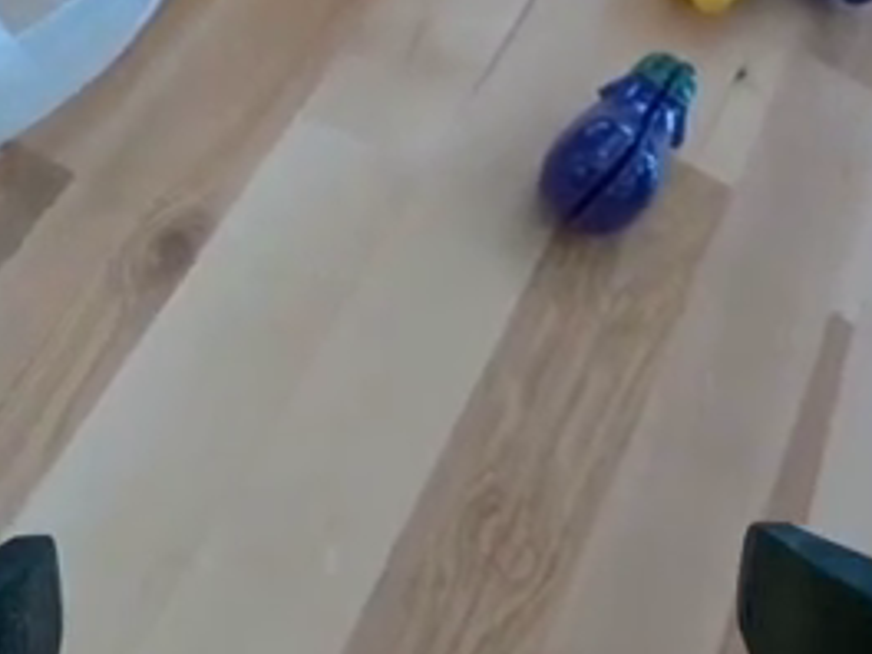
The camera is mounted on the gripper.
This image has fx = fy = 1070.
### What would you say the width of the purple toy eggplant at column 606, row 160 is, in millimetres?
30 mm wide.

### How far does the camera sit from the purple toy eggplant at column 606, row 160, in millimetres?
It's roughly 311 mm from the lens.

